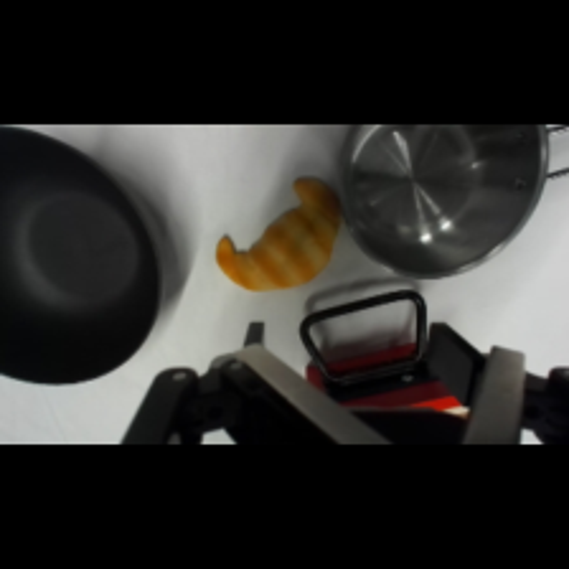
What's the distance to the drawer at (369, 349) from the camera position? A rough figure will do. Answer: 29 cm
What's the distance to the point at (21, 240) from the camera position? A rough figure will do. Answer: 25 cm
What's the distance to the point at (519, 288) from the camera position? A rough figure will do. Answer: 27 cm
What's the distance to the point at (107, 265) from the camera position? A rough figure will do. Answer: 26 cm
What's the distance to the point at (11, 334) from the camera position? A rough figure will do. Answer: 25 cm
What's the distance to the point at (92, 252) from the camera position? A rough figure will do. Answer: 26 cm
